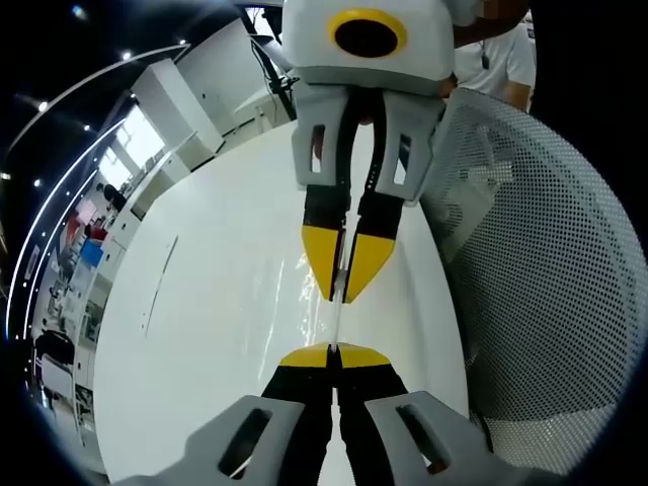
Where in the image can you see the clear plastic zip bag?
(335, 322)

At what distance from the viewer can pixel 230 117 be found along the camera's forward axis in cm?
390.4

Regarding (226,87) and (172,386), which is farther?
(226,87)

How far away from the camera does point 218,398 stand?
211 mm

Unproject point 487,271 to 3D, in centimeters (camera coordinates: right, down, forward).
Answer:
(16.2, 2.8, 17.5)

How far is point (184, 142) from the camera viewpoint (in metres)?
2.83

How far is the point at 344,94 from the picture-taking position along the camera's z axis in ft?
0.33

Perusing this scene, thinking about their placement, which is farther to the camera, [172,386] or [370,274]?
[172,386]

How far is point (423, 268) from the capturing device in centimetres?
23.0

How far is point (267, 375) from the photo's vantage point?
217mm

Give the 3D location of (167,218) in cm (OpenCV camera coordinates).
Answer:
(-61.9, -10.1, 64.1)

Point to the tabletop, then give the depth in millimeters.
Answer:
[213, 304], 312 millimeters

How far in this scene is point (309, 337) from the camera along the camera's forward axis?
231 millimetres

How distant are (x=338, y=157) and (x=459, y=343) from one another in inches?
7.98

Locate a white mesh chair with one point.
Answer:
(547, 273)

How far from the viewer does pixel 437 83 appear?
0.240ft

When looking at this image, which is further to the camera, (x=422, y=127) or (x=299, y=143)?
(x=299, y=143)

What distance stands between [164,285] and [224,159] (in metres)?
0.54

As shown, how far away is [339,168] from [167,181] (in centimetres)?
324.5

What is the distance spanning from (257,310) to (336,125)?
254 millimetres
